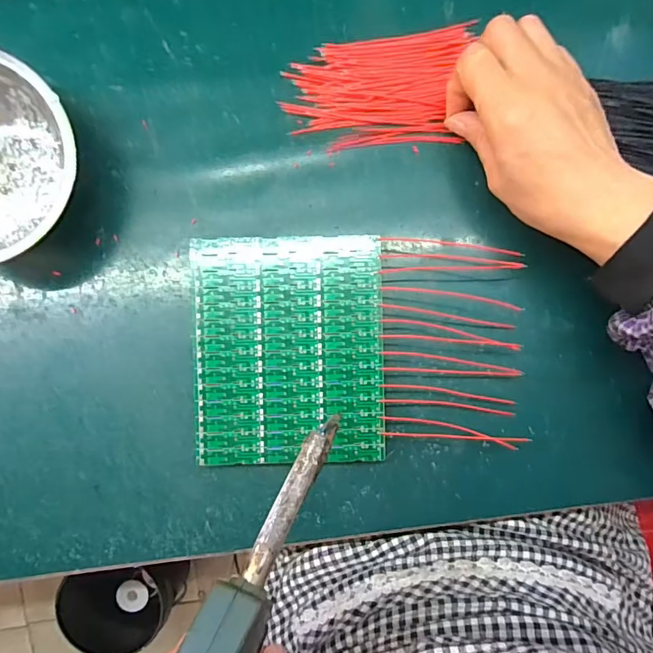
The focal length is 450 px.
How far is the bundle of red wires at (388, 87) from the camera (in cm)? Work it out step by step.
Edges: (282, 74), (457, 61)
Actual span: about 12.0 cm
Apparent span = sqrt((457 - 282)^2 + (74 - 61)^2) = 175 px
Depth = focal length * actual span / apparent span = 450 * 12.0 / 175 = 30.9 cm
